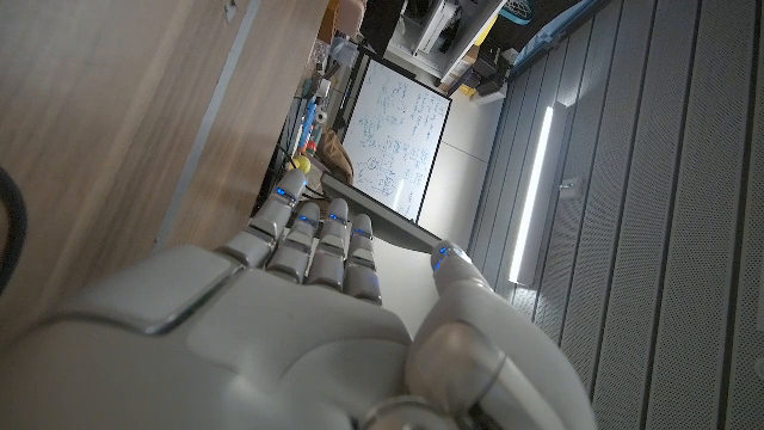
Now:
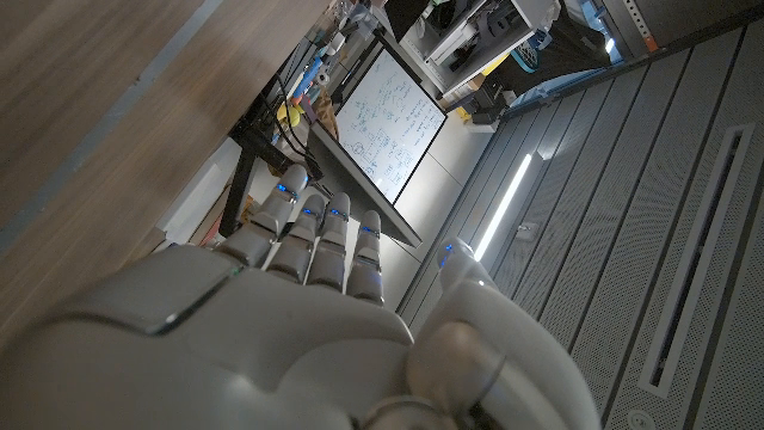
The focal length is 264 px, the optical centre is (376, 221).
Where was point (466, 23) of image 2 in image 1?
[444, 3]
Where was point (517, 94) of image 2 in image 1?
[518, 50]
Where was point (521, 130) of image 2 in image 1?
[533, 85]
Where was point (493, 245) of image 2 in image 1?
[537, 214]
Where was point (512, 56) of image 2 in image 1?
[502, 15]
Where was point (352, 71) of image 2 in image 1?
[347, 92]
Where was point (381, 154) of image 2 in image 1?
[396, 161]
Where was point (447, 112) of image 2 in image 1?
[450, 95]
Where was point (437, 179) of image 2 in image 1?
[459, 165]
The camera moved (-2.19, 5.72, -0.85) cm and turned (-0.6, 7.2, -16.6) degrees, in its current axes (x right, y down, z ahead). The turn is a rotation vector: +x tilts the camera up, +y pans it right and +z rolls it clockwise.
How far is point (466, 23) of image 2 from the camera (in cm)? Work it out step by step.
In image 1: (444, 3)
Lens distortion: small, but non-square pixels can throw off triangulation
Depth ≈ 205.0 cm
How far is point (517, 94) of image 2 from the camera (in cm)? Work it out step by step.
In image 1: (518, 50)
Lens distortion: small, but non-square pixels can throw off triangulation
Depth ≈ 257.5 cm
